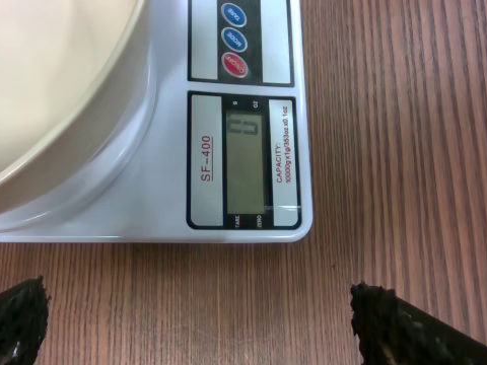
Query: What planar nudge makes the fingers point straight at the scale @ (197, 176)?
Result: 4mm to the left, then 6mm up
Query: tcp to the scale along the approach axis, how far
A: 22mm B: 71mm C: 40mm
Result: B
